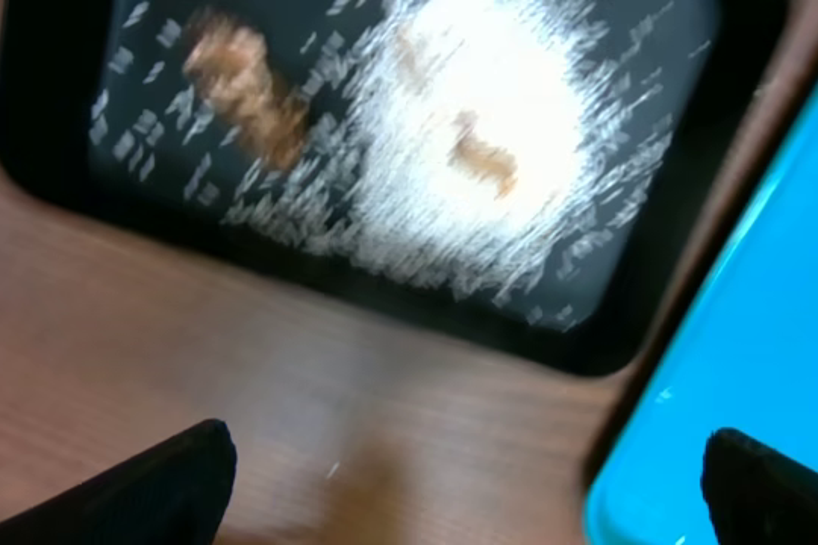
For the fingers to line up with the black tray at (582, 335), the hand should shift 5.6 cm to the right.
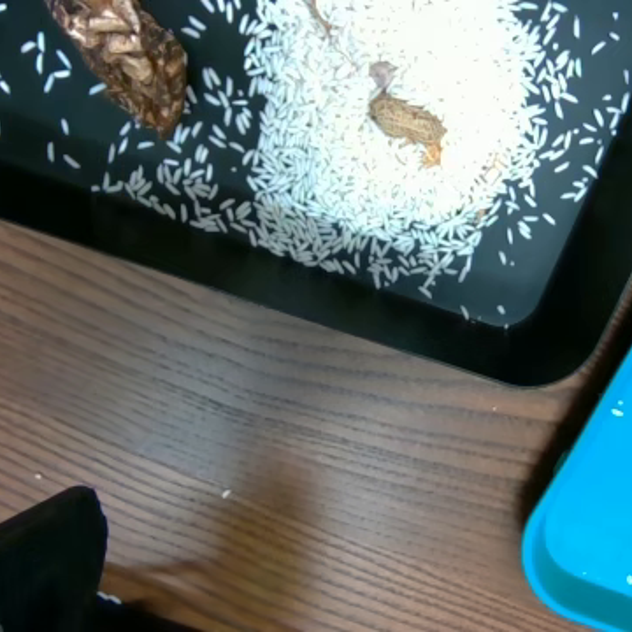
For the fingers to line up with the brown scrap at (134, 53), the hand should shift 7.8 cm to the left.
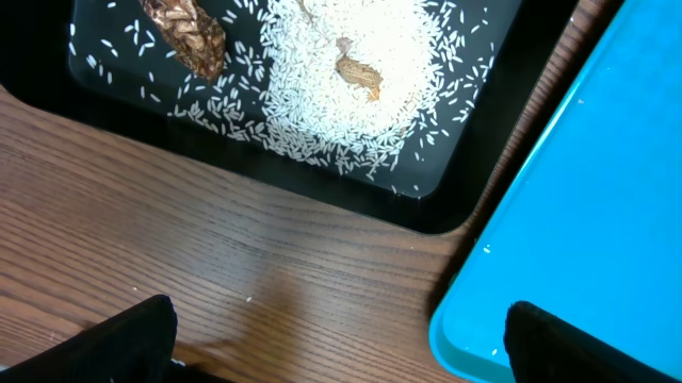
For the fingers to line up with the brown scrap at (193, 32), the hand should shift 7.8 cm to the left.
